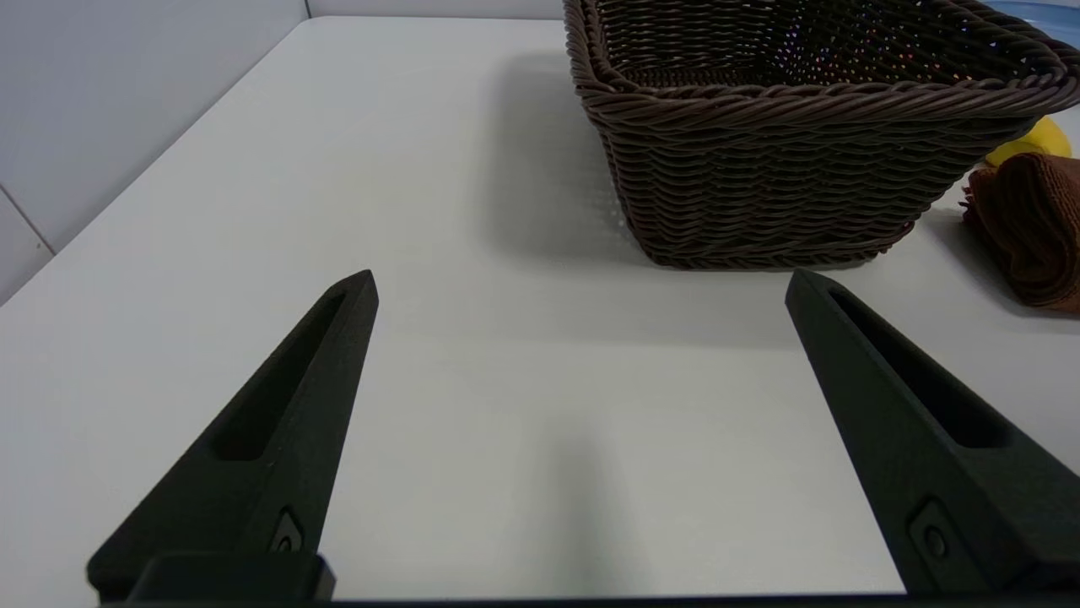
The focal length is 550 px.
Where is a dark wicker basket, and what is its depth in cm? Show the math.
Location: (810, 170)
Endpoints: (599, 135), (1021, 135)
Apparent size = 1021 - 599 = 422 px
Real size: about 16.2 cm
Distance from the camera = focal length * real size / apparent size = 550 * 16.2 / 422 = 21.1 cm
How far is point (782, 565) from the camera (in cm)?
17.6
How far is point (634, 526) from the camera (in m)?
0.18
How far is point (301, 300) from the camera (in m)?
0.27
